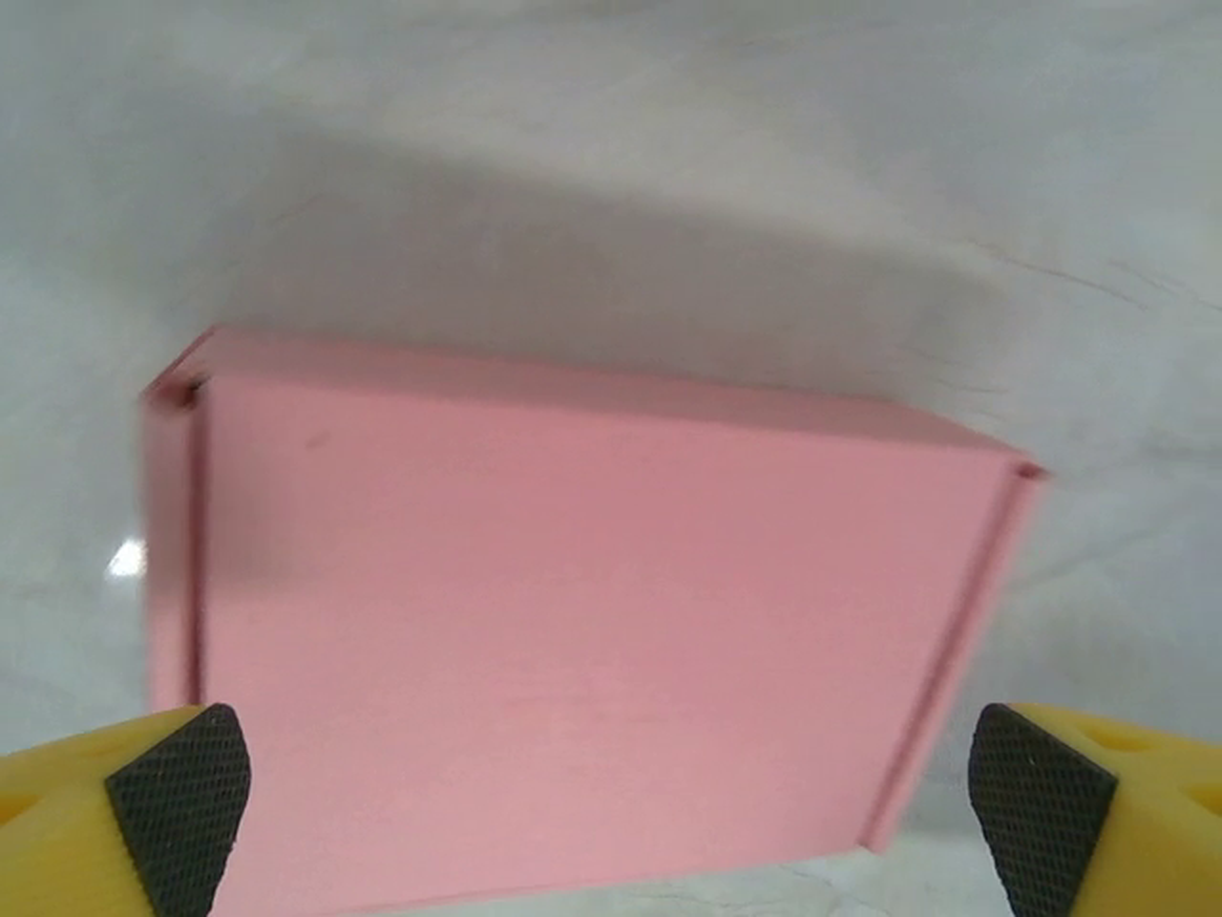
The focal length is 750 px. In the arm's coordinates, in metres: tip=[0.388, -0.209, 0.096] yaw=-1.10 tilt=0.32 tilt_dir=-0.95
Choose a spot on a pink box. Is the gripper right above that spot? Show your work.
Pink box: pixel (537, 625)
Spot straight below the gripper: (539, 599)
Error right in the image ≈ 0.000 m
Error up in the image ≈ -0.004 m
Image right, in the arm's axes = (cos(yaw), sin(yaw)) = (cos(-1.10), sin(-1.10)) = (0.454, -0.891)
Image up, in the arm's axes = (-sin(yaw), cos(yaw)) = (0.891, 0.454)
Move = error right × image right + error up × image up = 0.000 × (0.454, -0.891) + (-0.004) × (0.891, 0.454) = (-0.004, -0.002) m
New position = tip + move = (0.388, -0.209) + (-0.004, -0.002) = (0.384, -0.211) m
Length of the move = √((-0.004)² + (-0.002)²) = 0.004 m
Lined up (within 0.02 m)? 0.004 < 0.02, so yes
